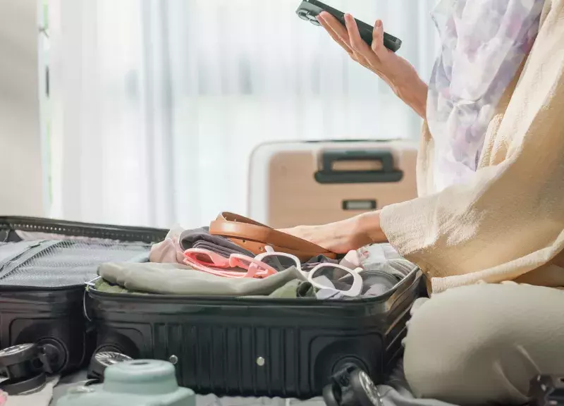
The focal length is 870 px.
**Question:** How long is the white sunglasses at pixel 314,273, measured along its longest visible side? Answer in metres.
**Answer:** around 0.132 m

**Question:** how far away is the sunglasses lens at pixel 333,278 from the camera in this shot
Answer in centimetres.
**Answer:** around 105.2 cm

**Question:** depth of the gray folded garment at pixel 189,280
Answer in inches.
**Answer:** around 38.4 in

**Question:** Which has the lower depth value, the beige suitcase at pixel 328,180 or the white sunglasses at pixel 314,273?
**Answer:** the white sunglasses

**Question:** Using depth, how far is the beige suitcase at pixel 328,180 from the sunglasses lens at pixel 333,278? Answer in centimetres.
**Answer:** around 89.6 cm

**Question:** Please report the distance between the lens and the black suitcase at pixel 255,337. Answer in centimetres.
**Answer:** around 95.7 cm

